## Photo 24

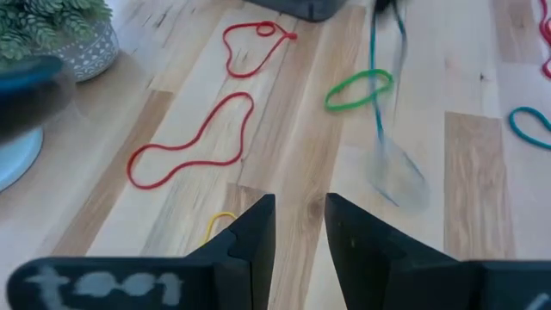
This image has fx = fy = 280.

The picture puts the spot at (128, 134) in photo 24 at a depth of 0.28 metres.
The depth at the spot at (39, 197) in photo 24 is 0.25 metres.
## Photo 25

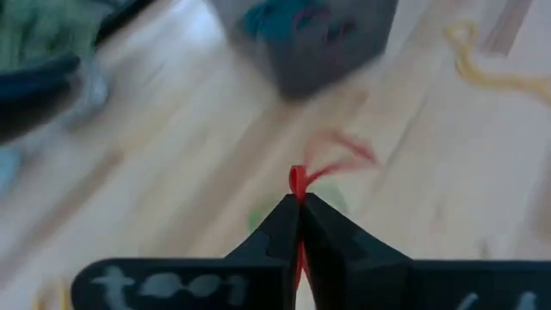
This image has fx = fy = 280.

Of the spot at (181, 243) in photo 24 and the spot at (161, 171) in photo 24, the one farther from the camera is the spot at (161, 171) in photo 24.
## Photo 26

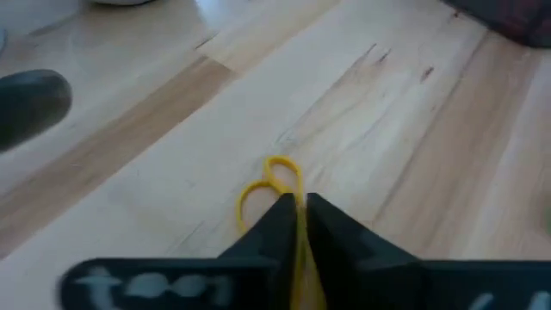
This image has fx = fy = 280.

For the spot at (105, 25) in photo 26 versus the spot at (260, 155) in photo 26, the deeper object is the spot at (105, 25) in photo 26.
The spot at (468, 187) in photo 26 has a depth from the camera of 0.12 metres.
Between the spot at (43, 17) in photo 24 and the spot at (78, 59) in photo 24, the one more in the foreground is the spot at (43, 17) in photo 24.
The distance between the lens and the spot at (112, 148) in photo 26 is 0.13 metres.
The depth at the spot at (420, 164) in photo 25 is 0.21 metres.
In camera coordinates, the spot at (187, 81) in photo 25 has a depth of 0.33 metres.
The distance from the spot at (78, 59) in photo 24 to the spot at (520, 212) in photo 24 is 0.41 metres.
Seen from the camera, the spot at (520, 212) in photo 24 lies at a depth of 0.20 metres.
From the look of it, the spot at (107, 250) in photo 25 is 0.23 metres from the camera.
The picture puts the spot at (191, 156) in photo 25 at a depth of 0.26 metres.
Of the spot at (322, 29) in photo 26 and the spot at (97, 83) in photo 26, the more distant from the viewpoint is the spot at (322, 29) in photo 26.
